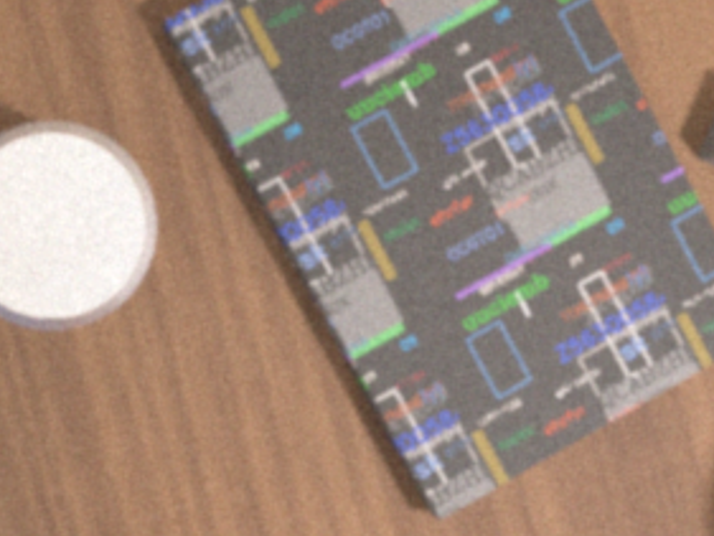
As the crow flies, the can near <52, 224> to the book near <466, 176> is 191 mm.
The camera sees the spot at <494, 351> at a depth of 627 mm.
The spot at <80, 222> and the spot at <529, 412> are 218 mm apart.
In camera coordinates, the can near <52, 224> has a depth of 490 mm.
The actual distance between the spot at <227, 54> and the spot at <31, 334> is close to 132 mm.
